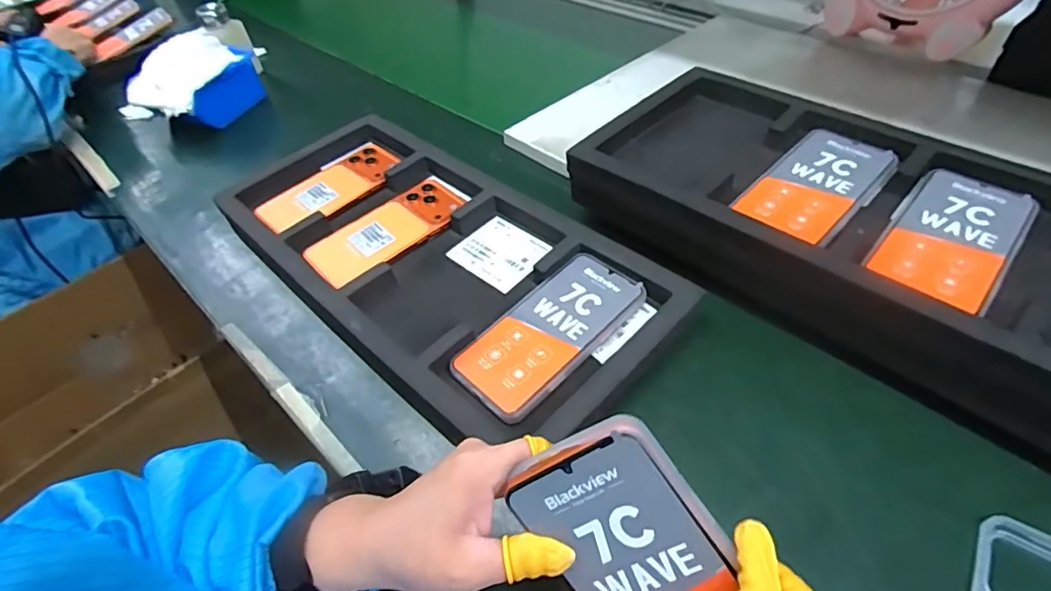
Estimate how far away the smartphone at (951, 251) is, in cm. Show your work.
Opposite edges: (979, 182), (922, 293)
Physical size parallel to the image plane ≈ 9.5 cm
Size in pixels = √((979 - 922)² + (293 - 182)²) = 125 px
Focal length ≈ 540 px
Distance from the camera = focal length · physical size / size in pixels = 540 · 9.5 / 125 = 41.0 cm
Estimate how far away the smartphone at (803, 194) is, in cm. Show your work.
Opposite edges: (730, 206), (897, 158)
Physical size parallel to the image plane ≈ 15.0 cm
Size in pixels = √((897 - 730)² + (206 - 158)²) = 174 px
Distance from the camera = focal length · physical size / size in pixels = 540 · 15.0 / 174 = 46.6 cm
